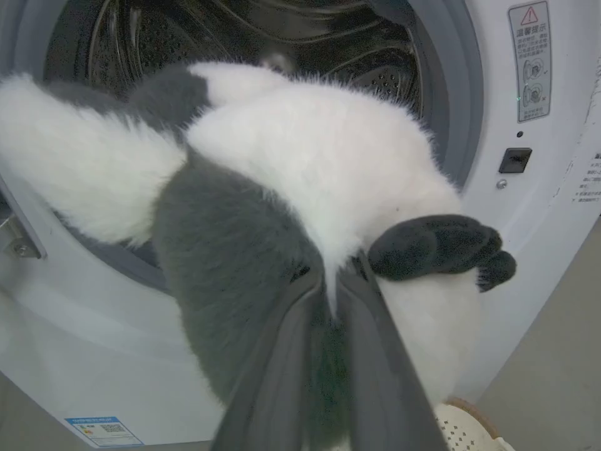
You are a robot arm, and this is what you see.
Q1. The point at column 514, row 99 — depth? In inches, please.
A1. Depth: 7.9 in.

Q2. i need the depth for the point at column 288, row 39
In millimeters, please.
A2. Its depth is about 506 mm.

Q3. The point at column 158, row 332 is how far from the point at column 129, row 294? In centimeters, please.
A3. Straight line: 6.0 cm.

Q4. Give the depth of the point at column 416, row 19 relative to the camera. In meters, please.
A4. It's about 0.177 m away.

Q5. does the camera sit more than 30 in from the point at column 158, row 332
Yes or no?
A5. no

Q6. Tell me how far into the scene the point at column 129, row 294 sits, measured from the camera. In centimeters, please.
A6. Maybe 31.1 cm.

